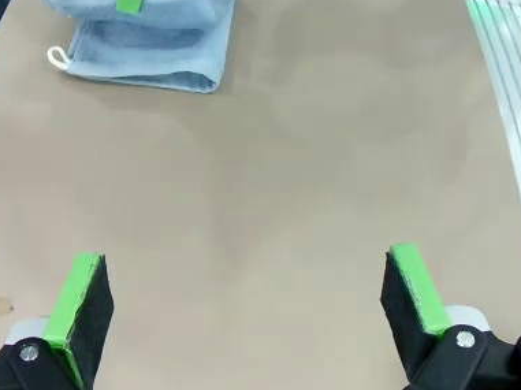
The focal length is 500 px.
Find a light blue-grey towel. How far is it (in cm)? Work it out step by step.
Position in the image: (170, 47)
Opposite edges: (61, 12), (228, 32)
Span in the image = sqrt((228 - 61)**2 + (32 - 12)**2) = 168 px
Physical span ~ 18.0 cm
Distance from the camera = focal length * physical span / span in the image = 500 * 18.0 / 168 = 53.6 cm
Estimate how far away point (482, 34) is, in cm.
81.1
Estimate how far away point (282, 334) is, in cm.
38.1
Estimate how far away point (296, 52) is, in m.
0.546
